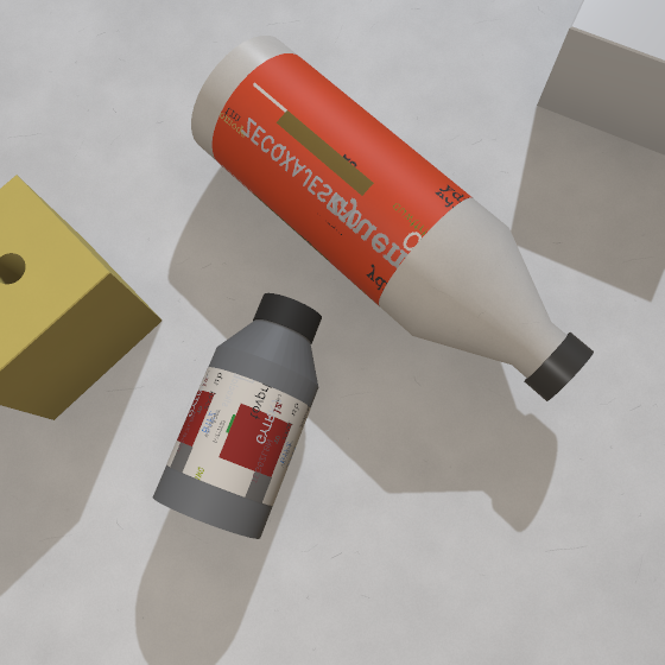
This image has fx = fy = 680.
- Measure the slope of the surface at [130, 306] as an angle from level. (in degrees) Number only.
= 90
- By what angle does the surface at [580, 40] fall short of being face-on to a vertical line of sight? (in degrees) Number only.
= 90
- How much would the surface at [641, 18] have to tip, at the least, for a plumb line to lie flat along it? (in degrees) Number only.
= 90
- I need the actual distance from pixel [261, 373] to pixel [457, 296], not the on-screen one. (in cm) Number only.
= 9
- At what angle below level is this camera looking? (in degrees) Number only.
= 75
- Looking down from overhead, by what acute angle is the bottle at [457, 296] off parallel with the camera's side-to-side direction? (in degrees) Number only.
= 44
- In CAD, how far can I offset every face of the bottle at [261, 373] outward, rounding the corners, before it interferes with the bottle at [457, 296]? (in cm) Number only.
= 2
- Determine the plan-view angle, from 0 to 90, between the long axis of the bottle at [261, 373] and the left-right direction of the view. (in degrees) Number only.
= 69
